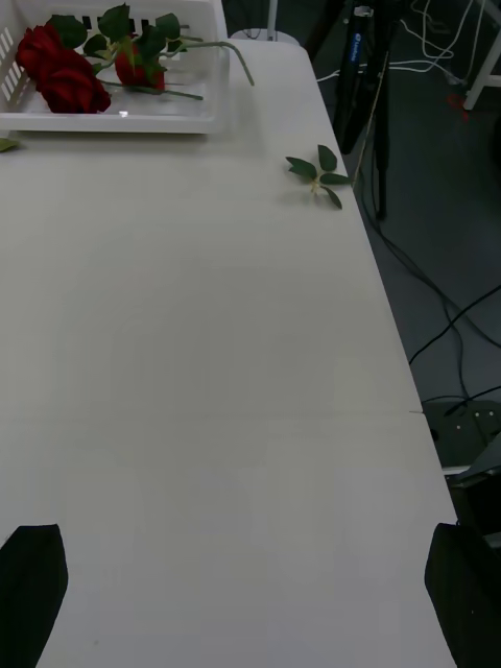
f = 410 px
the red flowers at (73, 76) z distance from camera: 59.2 centimetres
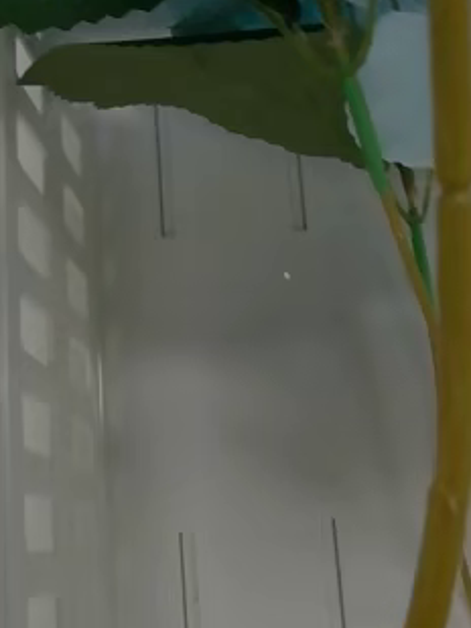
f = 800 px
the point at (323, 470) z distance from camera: 26.8 centimetres
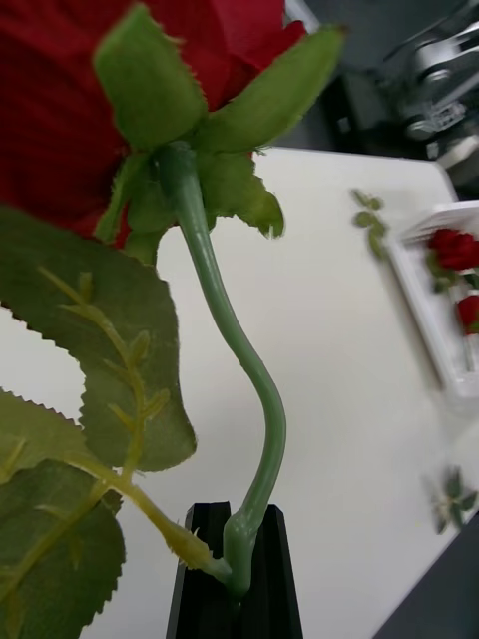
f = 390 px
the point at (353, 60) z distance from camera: 255.7 centimetres
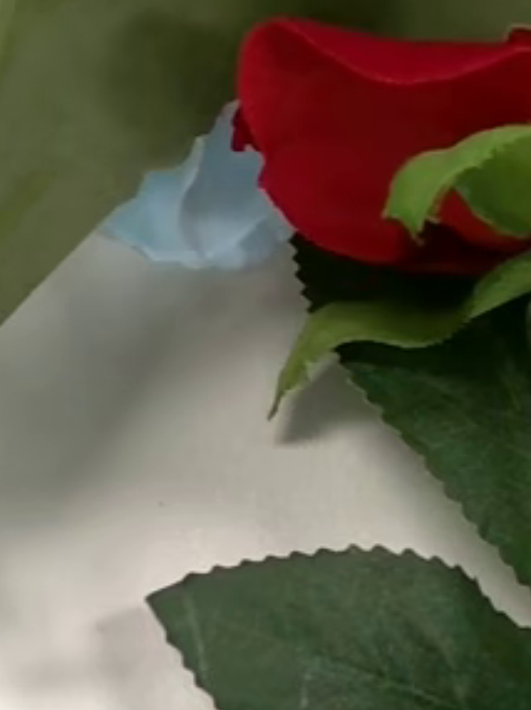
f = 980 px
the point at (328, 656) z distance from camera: 11.6 centimetres
